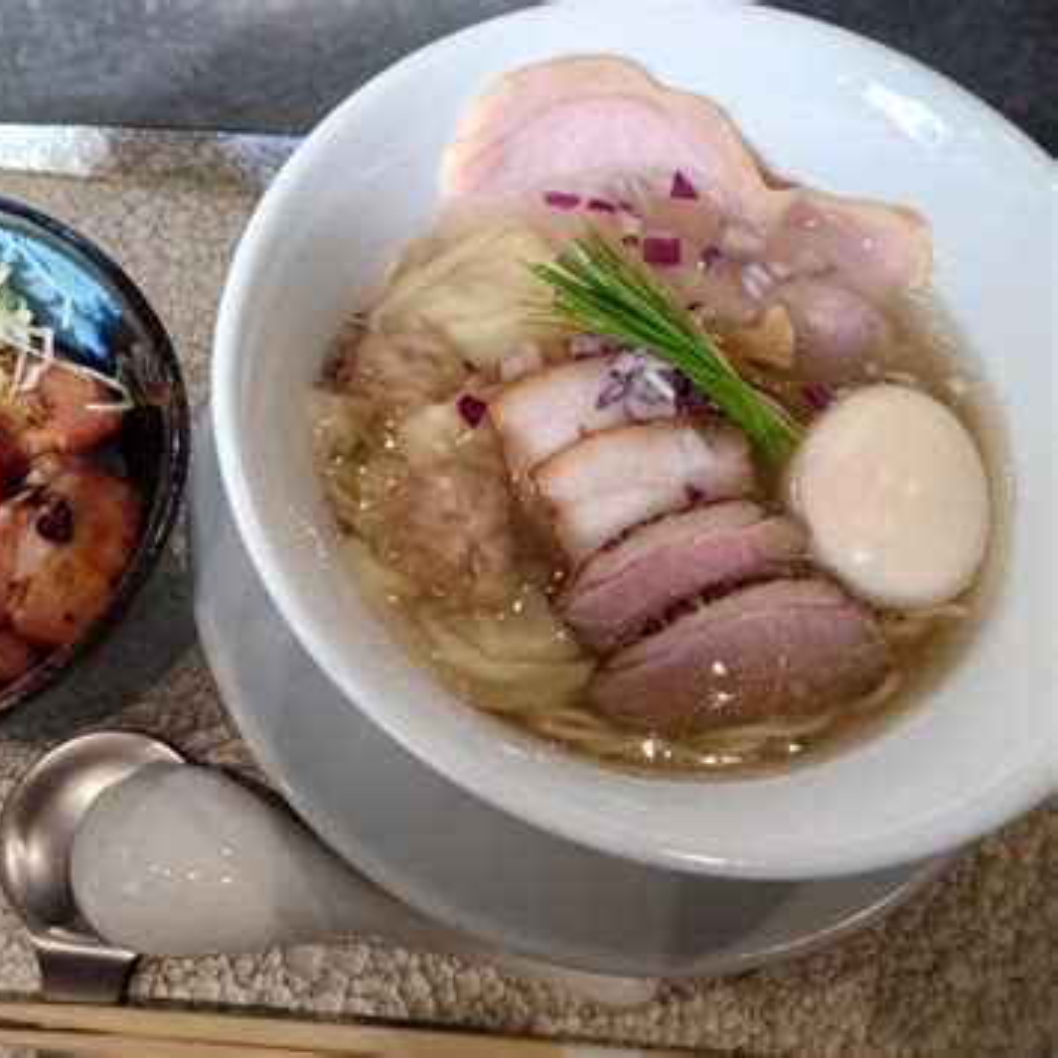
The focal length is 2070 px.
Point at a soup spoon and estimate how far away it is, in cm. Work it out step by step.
Pixel: (195, 877)
Endpoints: (4, 830), (654, 984)
Apparent size = sqrt((654 - 4)^2 + (984 - 830)^2) = 668 px
Physical size: about 15.7 cm
Depth = focal length * physical size / apparent size = 2070 * 15.7 / 668 = 48.7 cm
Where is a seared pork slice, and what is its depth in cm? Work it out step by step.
Pixel: (657, 141)
Endpoints: (472, 105), (925, 236)
Apparent size = sqrt((925 - 472)^2 + (236 - 105)^2) = 472 px
Physical size: about 11.2 cm
Depth = focal length * physical size / apparent size = 2070 * 11.2 / 472 = 49.1 cm
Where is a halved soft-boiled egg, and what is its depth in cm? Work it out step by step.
Pixel: (892, 496)
Endpoints: (847, 394), (937, 603)
Apparent size = sqrt((937 - 847)^2 + (603 - 394)^2) = 228 px
Physical size: about 5.1 cm
Depth = focal length * physical size / apparent size = 2070 * 5.1 / 228 = 46.3 cm
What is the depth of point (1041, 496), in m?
0.457
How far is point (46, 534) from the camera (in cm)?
50.8
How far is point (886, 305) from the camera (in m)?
0.500
